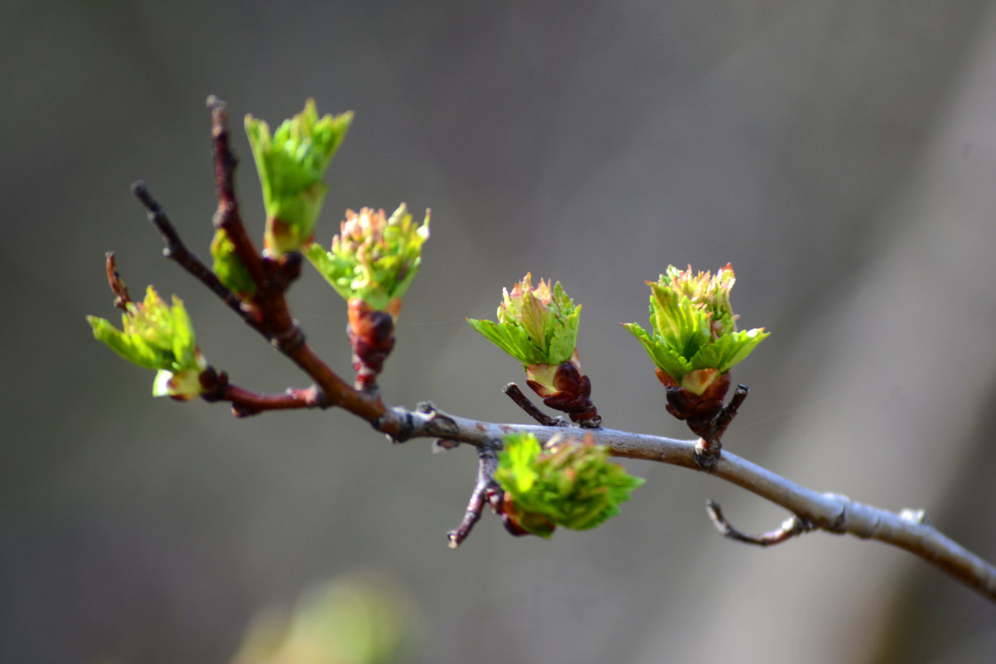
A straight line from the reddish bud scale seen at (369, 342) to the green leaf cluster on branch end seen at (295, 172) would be 0.03 metres long.
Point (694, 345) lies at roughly 0.14 metres from the camera.
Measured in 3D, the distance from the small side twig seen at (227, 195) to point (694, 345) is 0.08 metres.
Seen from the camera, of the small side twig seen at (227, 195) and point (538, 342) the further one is point (538, 342).
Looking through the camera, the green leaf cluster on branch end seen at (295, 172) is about 0.10 metres away.
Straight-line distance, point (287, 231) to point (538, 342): 0.05 metres.
